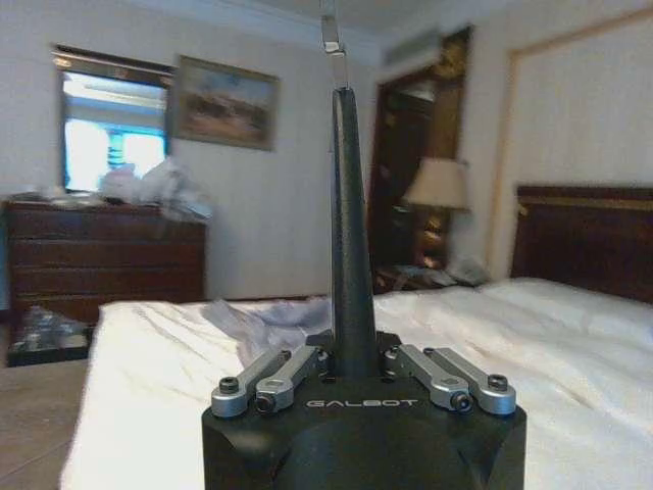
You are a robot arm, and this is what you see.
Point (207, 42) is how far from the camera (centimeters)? 311.3
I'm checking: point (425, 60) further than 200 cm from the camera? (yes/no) yes
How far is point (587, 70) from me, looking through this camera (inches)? 80.7
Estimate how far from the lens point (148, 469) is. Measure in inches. 23.8
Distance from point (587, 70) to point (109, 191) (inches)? 114.7
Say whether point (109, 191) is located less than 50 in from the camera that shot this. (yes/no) no
